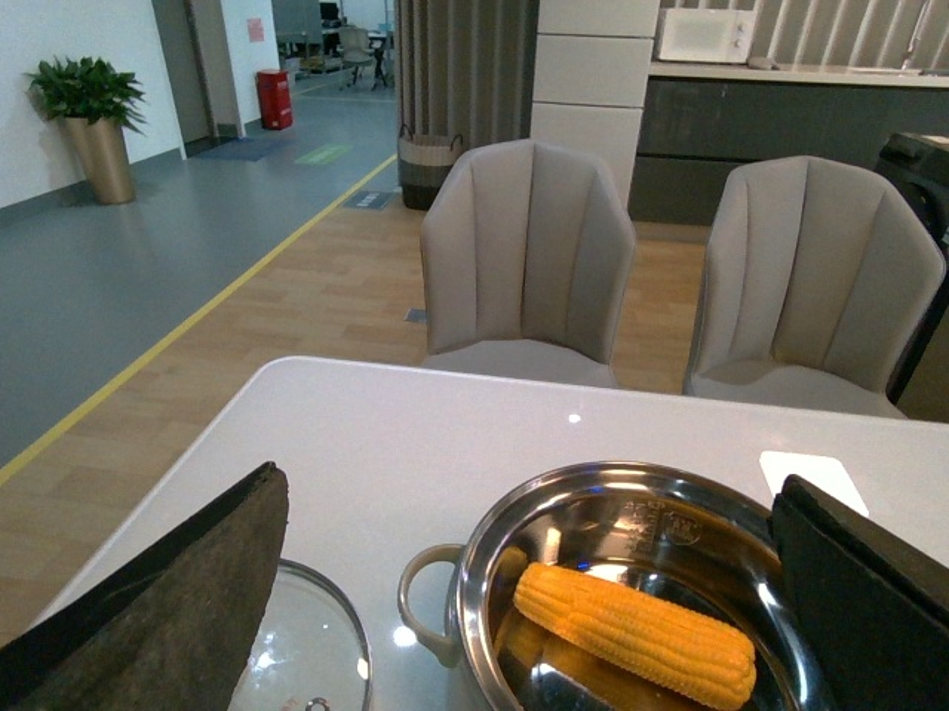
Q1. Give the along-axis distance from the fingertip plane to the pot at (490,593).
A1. 16.7cm

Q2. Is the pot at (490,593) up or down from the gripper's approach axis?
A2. down

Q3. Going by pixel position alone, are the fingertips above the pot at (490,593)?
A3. yes

